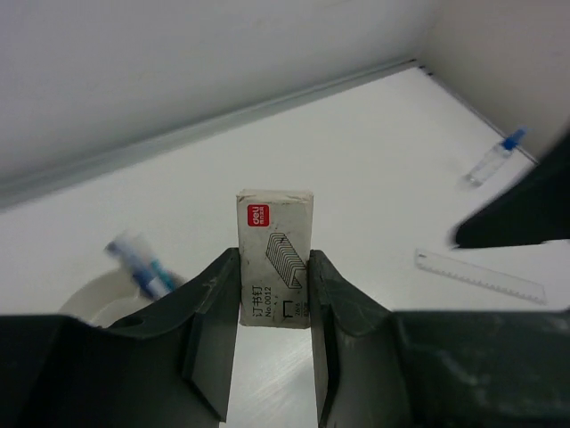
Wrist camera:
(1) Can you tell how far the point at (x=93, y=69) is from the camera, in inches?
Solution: Somewhere near 18.2 inches.
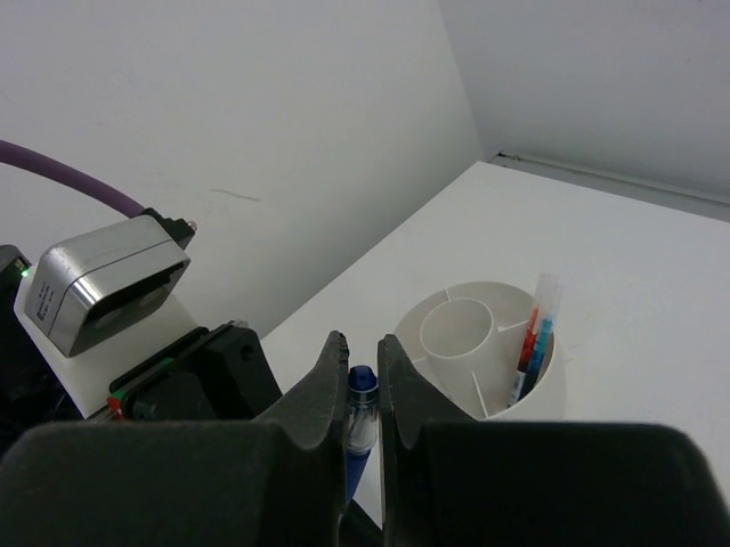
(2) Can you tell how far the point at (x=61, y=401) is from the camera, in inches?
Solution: Somewhere near 8.2 inches.
